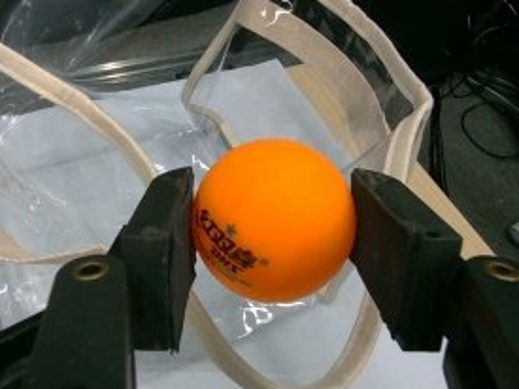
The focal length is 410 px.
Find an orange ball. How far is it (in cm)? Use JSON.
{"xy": [274, 214], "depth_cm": 7.3}
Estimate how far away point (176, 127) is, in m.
0.41
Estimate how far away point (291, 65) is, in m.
0.51
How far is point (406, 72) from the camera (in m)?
0.21
